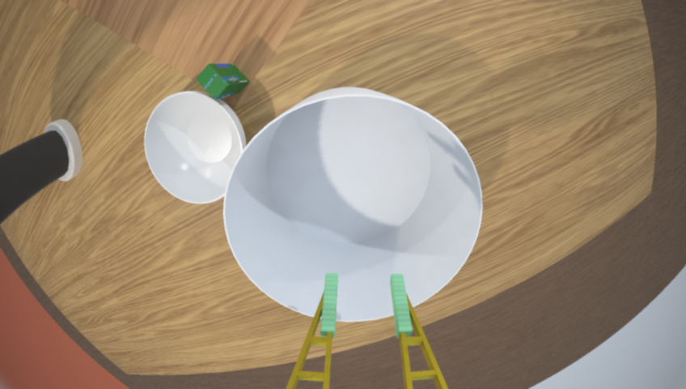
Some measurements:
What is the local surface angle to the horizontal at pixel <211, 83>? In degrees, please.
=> 0°.
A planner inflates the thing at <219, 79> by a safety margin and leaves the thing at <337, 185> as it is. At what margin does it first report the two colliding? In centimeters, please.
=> 5 cm.
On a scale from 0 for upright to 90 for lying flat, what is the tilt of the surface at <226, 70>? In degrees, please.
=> 0°.
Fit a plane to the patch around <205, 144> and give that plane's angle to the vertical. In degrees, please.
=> 90°.
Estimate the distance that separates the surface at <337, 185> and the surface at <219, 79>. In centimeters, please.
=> 16 cm.
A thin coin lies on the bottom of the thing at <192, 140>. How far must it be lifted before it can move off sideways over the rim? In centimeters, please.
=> 4 cm.
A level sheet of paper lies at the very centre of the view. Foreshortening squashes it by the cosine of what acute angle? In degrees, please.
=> 25°.
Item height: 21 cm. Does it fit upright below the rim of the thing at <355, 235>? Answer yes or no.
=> No.
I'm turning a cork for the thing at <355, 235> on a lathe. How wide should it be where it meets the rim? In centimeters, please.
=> 18 cm.
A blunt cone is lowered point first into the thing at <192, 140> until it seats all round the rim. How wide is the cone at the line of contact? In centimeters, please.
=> 11 cm.
